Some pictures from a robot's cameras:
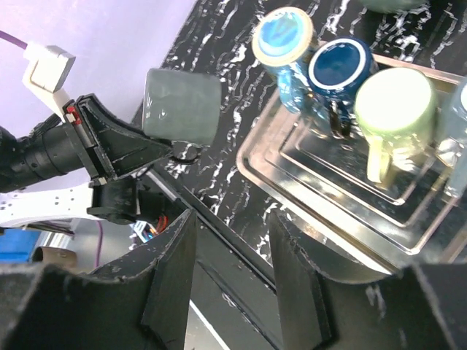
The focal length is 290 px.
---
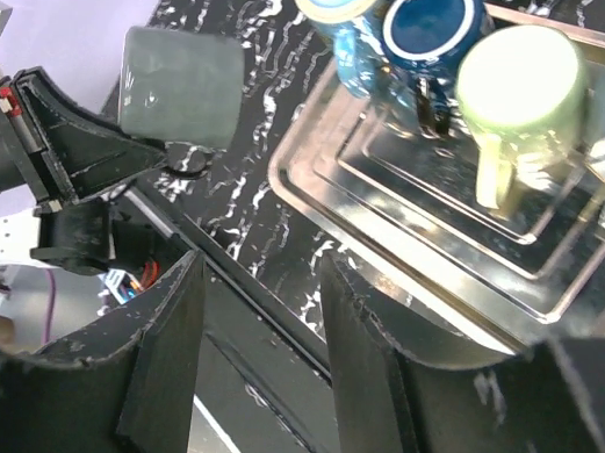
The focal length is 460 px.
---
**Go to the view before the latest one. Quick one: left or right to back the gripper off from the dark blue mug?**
left

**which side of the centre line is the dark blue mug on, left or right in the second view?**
right

